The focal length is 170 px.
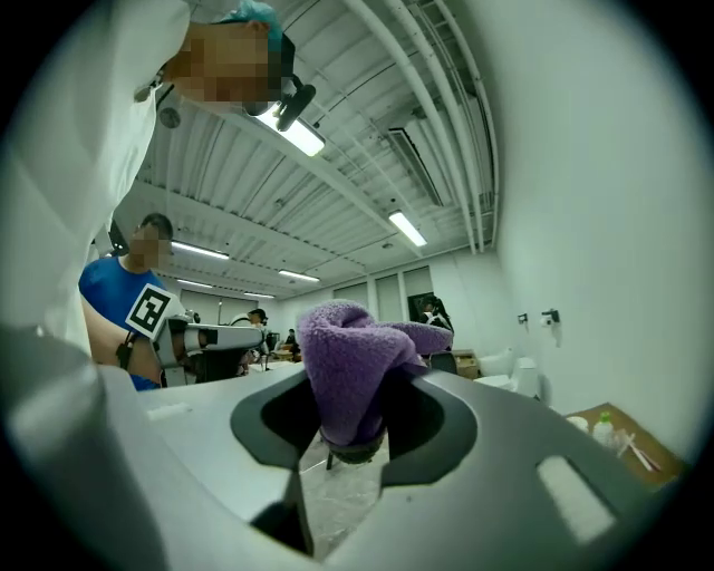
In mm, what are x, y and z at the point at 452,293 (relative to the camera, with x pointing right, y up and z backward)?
(2054, -309, -3419)

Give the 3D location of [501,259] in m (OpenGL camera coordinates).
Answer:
(2.686, 0.386, -2.612)

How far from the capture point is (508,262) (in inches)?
86.96

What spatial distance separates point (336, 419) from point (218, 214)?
317.1 cm

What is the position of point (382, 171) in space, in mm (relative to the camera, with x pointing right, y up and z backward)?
(241, 1114, -1551)

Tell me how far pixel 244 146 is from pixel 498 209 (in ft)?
10.615

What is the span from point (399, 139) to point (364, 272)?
3.615 metres

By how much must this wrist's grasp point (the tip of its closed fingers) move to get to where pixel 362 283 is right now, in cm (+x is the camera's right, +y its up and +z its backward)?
(10.9, -6.3, -478.0)

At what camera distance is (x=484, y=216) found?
2.182 metres

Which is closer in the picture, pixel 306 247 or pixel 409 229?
pixel 409 229

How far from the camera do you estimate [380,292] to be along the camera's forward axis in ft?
15.284

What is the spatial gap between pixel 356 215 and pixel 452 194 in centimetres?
143.3

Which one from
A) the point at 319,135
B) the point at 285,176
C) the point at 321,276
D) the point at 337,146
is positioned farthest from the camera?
the point at 321,276

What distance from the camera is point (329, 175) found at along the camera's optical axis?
1.656 meters

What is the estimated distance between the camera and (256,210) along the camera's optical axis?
2.258 metres

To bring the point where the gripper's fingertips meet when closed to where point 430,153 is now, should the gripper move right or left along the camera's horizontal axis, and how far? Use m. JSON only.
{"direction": "right", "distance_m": 0.689}

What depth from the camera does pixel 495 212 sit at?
73.19 inches

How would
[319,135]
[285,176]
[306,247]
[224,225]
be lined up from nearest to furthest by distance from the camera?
[319,135]
[285,176]
[224,225]
[306,247]

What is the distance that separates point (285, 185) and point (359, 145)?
3.776 ft

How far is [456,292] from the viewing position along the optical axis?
3.362 m

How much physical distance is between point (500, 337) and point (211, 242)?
5959mm

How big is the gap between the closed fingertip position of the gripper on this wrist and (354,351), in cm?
4.0

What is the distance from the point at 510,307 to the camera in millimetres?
2495

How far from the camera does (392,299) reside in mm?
4413

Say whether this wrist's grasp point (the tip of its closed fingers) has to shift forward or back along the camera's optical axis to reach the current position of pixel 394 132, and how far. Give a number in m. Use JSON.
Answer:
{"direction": "forward", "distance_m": 1.036}

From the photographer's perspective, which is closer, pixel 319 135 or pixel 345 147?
pixel 319 135
